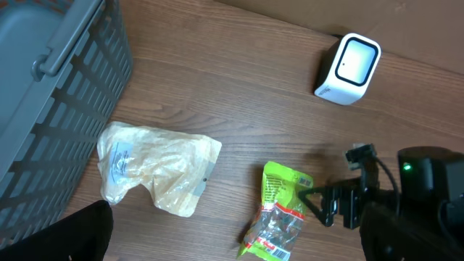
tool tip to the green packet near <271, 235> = 37.0 cm
